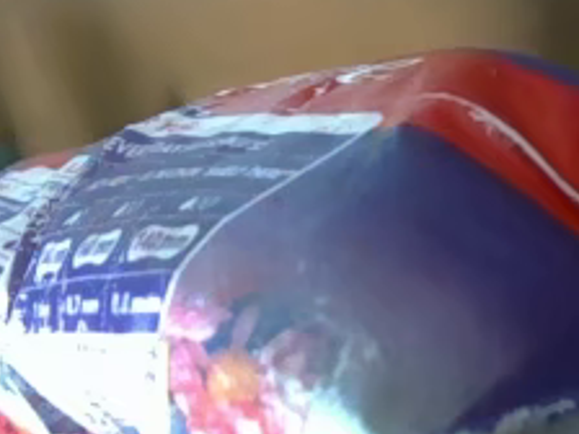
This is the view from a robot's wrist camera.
Say the depth of the point at [63, 133]. Answer in inches. Format: JSON
=> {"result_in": 19.6}
Could you estimate how far the point at [557, 14] is from the camera? Answer in inches. Format: JSON
=> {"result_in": 6.4}
Kindly provide the distance between the point at [63, 133] and the point at [3, 63]. Answer in inches. Format: JSON
=> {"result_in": 4.5}
the point at [218, 47] or the point at [29, 6] nearer to camera
Format: JSON
=> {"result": "point at [218, 47]"}
What's the spatial distance between the point at [458, 32] and the point at [510, 45]? Answer in inches. Format: JSON
=> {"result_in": 0.7}
